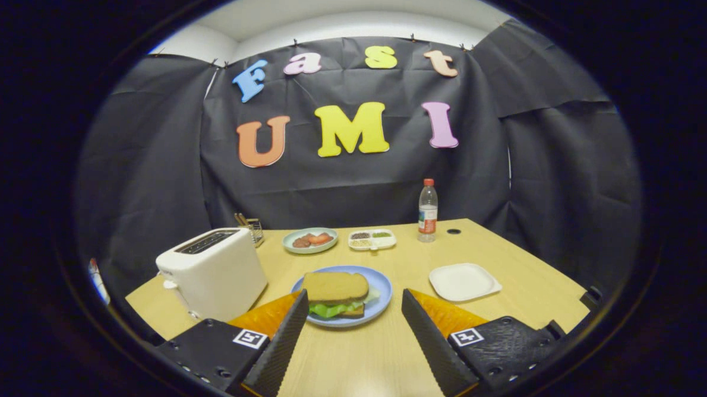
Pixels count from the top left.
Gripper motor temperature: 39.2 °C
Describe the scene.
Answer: A sandwich sits on a blue plate in front of the gripper, with a white toaster to the left and an empty white plate to the right. Farther back are a plate of food, a divided dish and a bottle with a red cap. Colorful letters spelling "Fast UMI" hang on a black cloth backdrop.
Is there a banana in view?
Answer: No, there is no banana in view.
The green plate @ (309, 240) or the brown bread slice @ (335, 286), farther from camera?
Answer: green plate
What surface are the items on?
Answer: They are on a light wooden table.
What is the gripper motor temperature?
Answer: The gripper motor temperature is 39.2 °C.
